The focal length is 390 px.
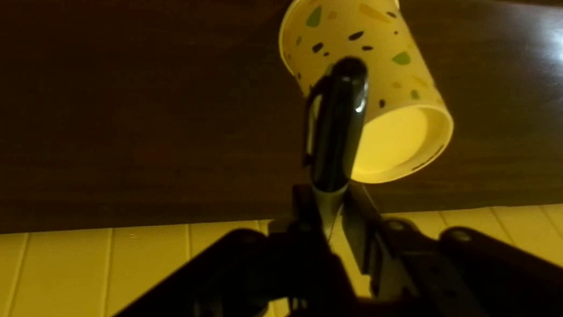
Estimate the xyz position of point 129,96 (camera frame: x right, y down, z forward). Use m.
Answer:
(-0.110, -0.045, 0.279)

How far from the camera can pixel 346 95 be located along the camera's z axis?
0.416ft

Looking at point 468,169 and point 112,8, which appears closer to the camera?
point 112,8

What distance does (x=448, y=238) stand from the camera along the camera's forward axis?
122 millimetres

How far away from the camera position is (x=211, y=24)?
0.823 feet

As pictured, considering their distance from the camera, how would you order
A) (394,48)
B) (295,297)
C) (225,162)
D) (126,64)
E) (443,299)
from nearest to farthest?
(443,299) → (295,297) → (394,48) → (126,64) → (225,162)

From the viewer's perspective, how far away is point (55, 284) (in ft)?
1.177

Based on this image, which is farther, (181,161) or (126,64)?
(181,161)

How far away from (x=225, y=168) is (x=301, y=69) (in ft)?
0.493

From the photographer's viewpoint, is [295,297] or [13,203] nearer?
[295,297]

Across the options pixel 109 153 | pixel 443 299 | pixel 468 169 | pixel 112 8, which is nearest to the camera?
pixel 443 299

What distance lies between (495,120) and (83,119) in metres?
0.370

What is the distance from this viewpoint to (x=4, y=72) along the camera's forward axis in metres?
0.246

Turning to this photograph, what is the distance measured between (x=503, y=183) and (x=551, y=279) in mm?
436

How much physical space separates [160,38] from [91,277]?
0.821 feet

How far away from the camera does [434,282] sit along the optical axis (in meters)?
0.095

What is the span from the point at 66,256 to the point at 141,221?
78 mm

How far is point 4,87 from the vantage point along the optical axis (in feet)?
0.832

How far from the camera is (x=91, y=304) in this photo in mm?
356

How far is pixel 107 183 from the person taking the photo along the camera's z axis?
34.2 centimetres

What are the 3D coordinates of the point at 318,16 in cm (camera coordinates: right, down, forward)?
(2.2, -8.3, 23.4)

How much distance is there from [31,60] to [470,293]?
270 millimetres

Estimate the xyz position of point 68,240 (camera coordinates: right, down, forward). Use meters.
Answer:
(-0.215, 0.083, 0.385)
